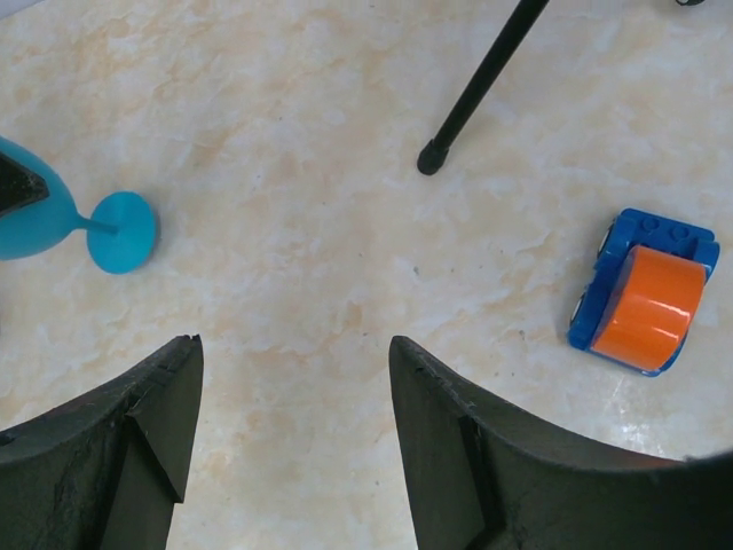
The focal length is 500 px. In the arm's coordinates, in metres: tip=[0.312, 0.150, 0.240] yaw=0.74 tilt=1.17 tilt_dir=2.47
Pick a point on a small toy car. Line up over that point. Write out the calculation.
Small toy car: pixel (637, 306)
Where the gripper would land: (411, 385)
Error right in the image: about 0.128 m
Error up in the image: about 0.033 m
Image right, in the arm's axes = (cos(yaw), sin(yaw)) = (cos(0.74), sin(0.74)) = (0.738, 0.674)
Image up, in the arm's axes = (-sin(yaw), cos(yaw)) = (-0.674, 0.738)
Move = error right * image right + error up * image up = 0.128 * (0.738, 0.674) + 0.033 * (-0.674, 0.738) = (0.072, 0.111) m
Target = tip + move = (0.312, 0.150) + (0.072, 0.111) = (0.384, 0.261) m
Distance to move = sqrt(0.072^2 + 0.111^2) = 0.132 m
Already lined up (within 0.02 m)? 0.132 >= 0.02, so no
